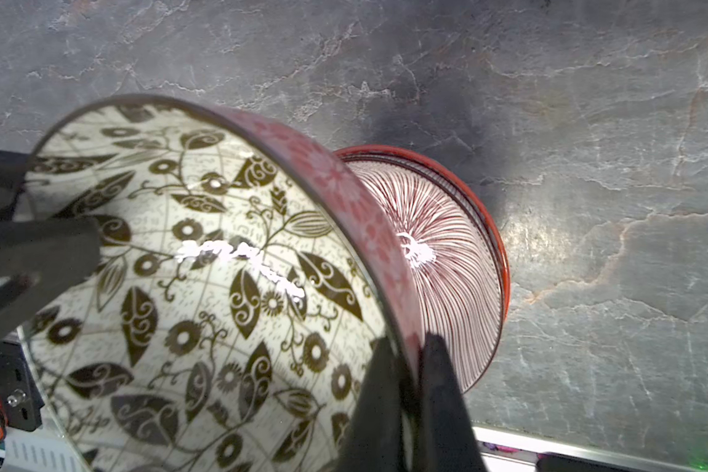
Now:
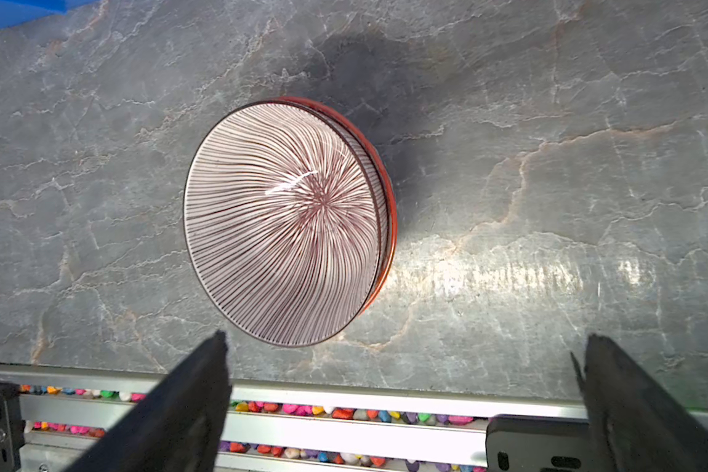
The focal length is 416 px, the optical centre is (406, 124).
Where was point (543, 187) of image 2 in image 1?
[643, 257]
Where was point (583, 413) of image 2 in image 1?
[636, 465]
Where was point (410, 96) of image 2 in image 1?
[510, 139]
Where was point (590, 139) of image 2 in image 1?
[705, 218]
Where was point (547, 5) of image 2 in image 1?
[688, 68]
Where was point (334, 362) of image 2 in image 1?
hidden
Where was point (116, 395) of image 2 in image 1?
hidden
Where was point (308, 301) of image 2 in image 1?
hidden
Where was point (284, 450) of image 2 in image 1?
hidden
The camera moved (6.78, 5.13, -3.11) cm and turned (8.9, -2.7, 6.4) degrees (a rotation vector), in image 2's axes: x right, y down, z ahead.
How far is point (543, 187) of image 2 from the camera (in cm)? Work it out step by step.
Same point in image 1: (643, 257)
Lens distortion: small, but non-square pixels can throw off triangulation
Estimated depth ≈ 23.6 cm
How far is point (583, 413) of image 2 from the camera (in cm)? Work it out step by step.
Same point in image 1: (636, 465)
Lens distortion: small, but non-square pixels can throw off triangulation
Estimated depth ≈ 23.8 cm
